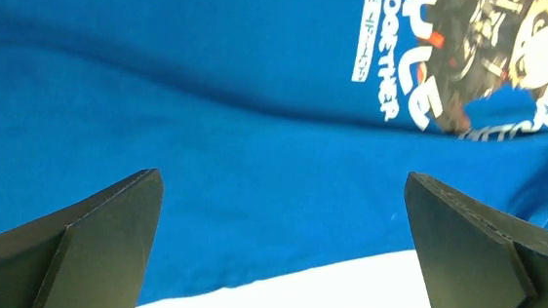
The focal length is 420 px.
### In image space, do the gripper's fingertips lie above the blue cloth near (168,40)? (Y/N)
N.

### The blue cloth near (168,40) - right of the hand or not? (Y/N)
N.

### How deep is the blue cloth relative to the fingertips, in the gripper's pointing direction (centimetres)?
8.9 centimeters.

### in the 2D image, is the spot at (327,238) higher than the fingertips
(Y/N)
N.

